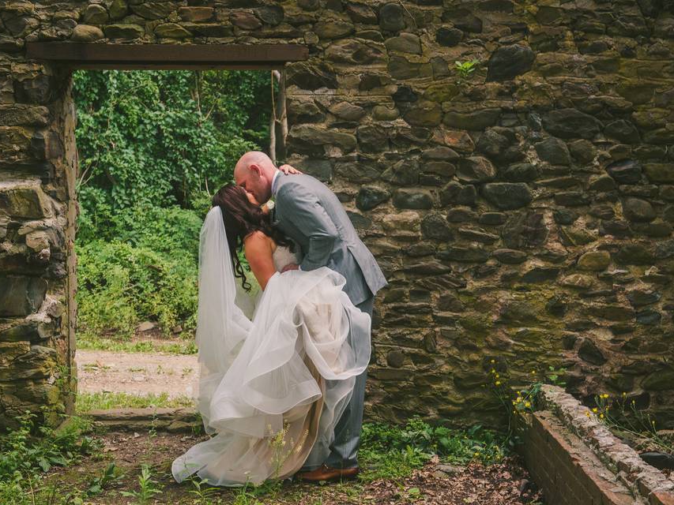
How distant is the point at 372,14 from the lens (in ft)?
15.7

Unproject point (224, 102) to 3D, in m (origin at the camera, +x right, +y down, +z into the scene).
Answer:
(-2.06, -2.74, 12.62)

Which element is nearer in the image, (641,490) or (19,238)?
(641,490)

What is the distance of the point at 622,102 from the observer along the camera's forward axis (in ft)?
15.9

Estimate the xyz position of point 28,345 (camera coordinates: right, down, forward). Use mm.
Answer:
(-2111, 636, 4724)

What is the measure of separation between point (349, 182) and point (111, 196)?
7281 mm

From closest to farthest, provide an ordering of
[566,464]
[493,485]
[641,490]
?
[641,490]
[566,464]
[493,485]

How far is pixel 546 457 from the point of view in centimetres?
396

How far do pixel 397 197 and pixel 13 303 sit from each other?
274cm

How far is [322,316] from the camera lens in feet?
13.3

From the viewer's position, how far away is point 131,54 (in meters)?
4.65

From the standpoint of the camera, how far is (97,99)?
36.1 feet

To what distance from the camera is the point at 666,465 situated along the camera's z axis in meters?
4.14

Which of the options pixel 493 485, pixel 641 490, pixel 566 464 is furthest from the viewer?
pixel 493 485

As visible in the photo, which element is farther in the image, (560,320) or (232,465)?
(560,320)

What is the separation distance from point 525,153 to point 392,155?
0.92m

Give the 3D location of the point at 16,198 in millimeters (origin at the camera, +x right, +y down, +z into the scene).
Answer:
(-2180, -368, 4683)

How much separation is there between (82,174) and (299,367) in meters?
8.19

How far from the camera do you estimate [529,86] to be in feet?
15.9

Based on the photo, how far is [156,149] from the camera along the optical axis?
1160cm

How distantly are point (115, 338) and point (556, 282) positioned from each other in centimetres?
637

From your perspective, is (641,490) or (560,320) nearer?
(641,490)

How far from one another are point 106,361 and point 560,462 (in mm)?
5670
